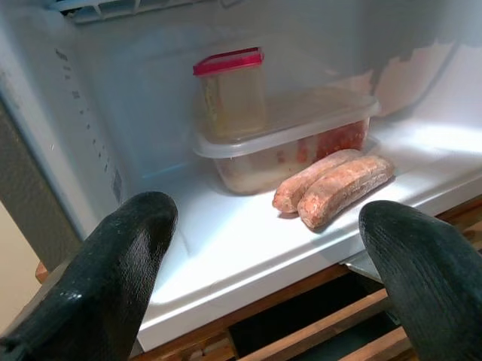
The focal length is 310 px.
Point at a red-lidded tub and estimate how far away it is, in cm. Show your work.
Location: (230, 89)
Edge pixels: (206, 100), (264, 88)
Span in the image = √((264 - 206)² + (100 - 88)²) = 59 px
Real span ≈ 5.4 cm
Depth = focal length × real span / span in the image = 310 × 5.4 / 59 = 28.4 cm
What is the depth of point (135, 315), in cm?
7.6
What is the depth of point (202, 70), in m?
0.26
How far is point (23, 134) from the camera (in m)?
0.13
